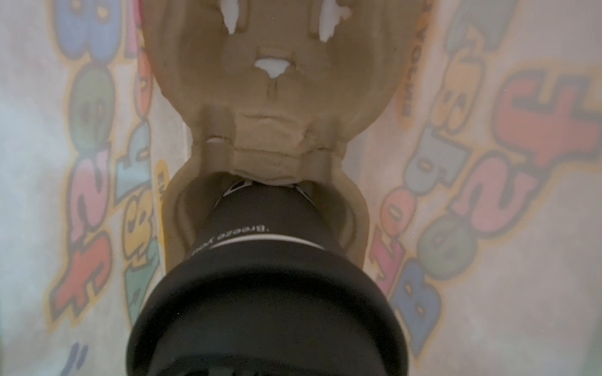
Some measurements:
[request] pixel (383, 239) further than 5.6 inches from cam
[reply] Yes
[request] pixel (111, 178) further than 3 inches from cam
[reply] Yes
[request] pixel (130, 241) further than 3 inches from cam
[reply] Yes
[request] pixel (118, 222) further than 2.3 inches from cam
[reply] Yes
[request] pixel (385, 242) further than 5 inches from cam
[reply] Yes
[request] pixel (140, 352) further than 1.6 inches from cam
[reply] Yes
